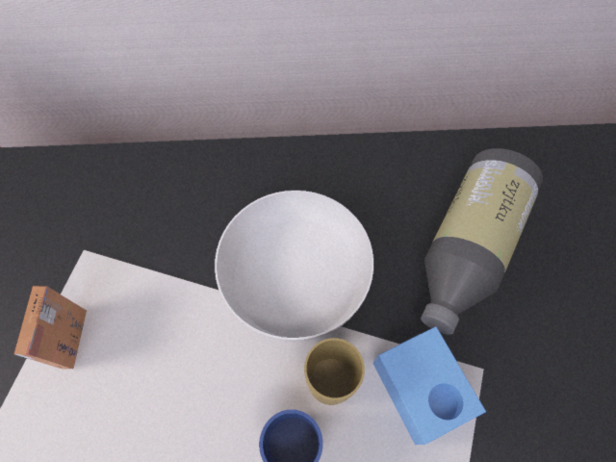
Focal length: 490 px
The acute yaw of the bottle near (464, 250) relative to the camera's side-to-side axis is 61 degrees.
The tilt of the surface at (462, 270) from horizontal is 32 degrees.
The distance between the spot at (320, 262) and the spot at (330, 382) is 116 millimeters.
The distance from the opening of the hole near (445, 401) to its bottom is 18 millimeters.
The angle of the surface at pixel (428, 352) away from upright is 90 degrees.
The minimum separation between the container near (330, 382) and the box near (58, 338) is 213 millimeters.
